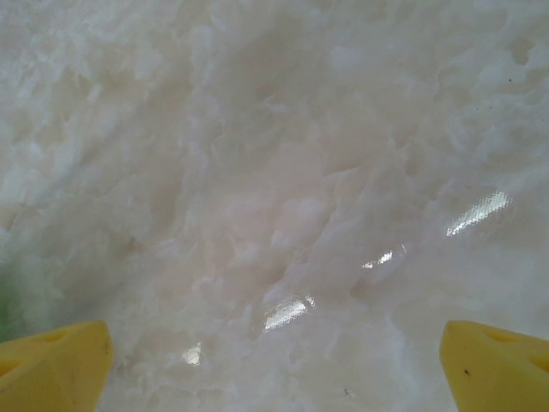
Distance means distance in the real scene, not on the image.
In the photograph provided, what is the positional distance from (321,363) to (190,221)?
12.2 centimetres

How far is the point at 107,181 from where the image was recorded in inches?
10.23

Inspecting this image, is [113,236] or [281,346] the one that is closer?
[281,346]

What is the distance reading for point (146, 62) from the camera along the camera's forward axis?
25.7 cm

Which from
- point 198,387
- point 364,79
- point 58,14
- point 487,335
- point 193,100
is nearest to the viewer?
point 487,335

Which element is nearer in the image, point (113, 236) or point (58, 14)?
point (113, 236)

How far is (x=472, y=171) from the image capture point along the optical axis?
176mm

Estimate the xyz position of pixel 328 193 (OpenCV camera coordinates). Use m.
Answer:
(0.032, -0.010, 0.201)

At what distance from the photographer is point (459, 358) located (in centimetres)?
8.5

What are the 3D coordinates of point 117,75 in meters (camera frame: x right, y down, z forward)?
(-0.125, -0.106, 0.266)

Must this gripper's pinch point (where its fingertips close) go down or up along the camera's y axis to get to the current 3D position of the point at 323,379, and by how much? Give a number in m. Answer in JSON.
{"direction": "down", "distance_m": 0.062}

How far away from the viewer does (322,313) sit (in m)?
0.196

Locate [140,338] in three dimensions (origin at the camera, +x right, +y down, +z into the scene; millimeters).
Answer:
(-95, 91, 238)

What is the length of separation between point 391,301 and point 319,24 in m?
0.173

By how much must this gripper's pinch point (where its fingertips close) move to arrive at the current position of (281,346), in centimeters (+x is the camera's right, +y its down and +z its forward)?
(0.4, 4.7, 10.9)

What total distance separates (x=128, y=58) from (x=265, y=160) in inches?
5.82

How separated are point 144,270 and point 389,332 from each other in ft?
0.552

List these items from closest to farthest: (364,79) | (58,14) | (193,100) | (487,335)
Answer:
(487,335)
(364,79)
(193,100)
(58,14)

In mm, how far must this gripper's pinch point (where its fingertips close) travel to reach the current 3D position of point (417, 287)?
115

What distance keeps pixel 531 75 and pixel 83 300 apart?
32.4cm

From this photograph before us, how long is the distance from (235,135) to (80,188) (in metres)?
0.141

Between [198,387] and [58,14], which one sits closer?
[198,387]

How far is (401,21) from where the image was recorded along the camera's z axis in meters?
0.194

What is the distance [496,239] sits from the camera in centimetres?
17.0

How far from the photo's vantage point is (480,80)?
0.178 metres

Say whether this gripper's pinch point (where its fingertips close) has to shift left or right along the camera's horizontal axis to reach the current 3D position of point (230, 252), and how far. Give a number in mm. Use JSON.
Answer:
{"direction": "left", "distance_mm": 29}

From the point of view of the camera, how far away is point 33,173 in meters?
0.290
